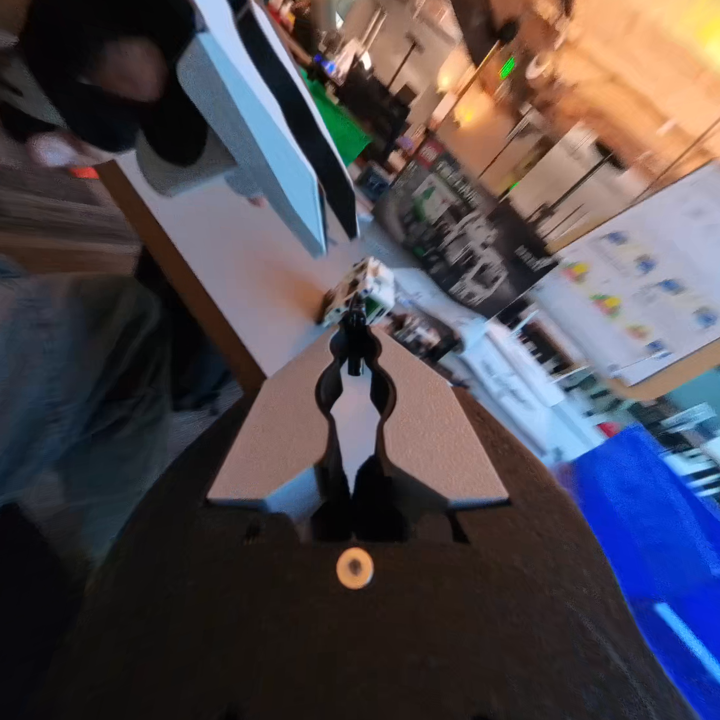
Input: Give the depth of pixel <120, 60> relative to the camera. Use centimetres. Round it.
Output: 9cm
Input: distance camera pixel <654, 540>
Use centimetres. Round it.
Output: 29cm
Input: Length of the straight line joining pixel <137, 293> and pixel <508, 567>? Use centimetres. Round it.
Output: 52cm
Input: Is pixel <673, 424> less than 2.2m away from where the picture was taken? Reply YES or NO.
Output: NO
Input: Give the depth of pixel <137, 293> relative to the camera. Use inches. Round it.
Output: 17in
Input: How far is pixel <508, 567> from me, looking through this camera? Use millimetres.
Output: 50mm
